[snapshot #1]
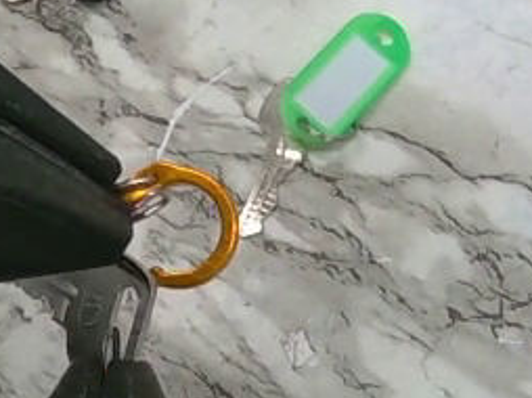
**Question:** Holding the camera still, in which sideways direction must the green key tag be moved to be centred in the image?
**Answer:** Left.

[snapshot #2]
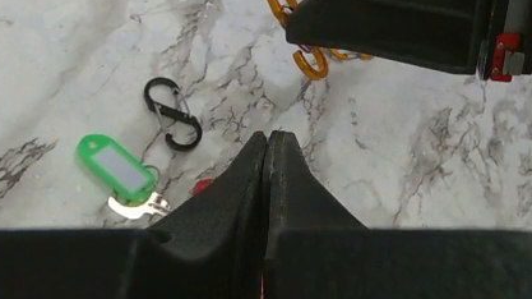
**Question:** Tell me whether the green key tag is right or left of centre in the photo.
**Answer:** Left.

